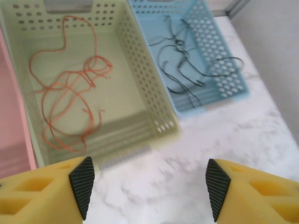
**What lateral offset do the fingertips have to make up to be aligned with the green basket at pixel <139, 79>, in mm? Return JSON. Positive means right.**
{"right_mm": -25}

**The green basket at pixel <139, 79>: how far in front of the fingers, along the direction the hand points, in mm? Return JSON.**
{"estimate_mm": 290}

